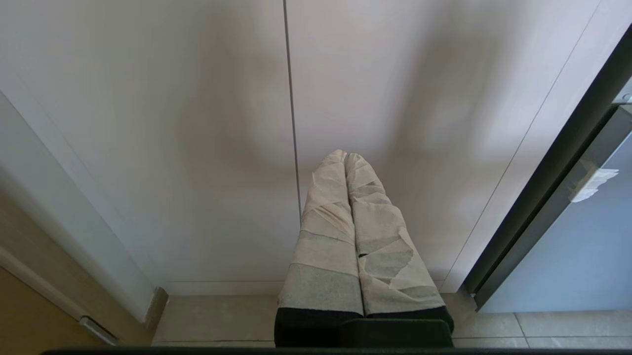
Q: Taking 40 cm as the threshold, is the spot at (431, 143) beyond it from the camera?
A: yes
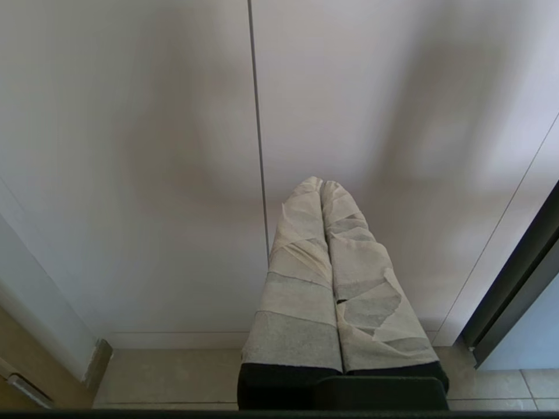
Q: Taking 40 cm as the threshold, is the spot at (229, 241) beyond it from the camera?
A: yes
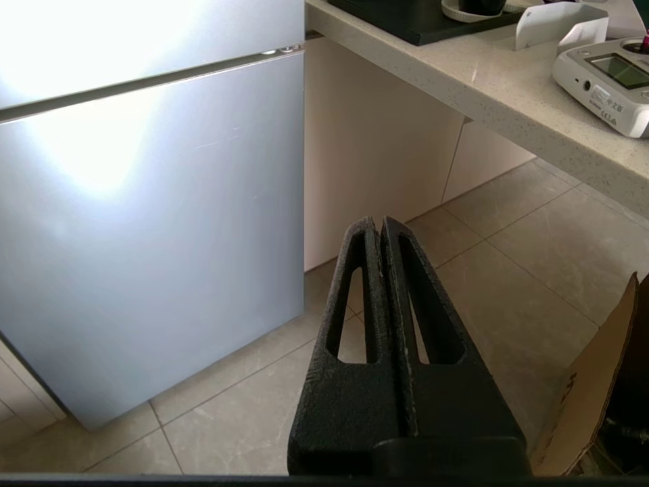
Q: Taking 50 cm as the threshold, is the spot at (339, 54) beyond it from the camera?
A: yes
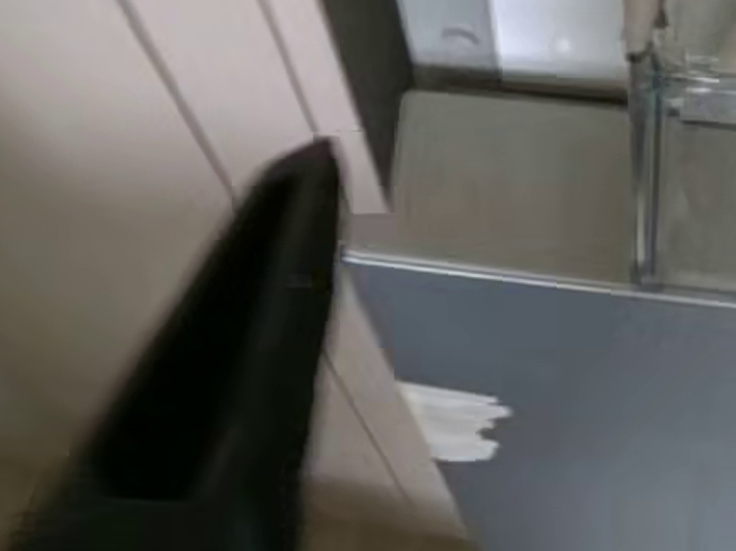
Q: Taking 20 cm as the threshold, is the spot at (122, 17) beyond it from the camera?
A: yes
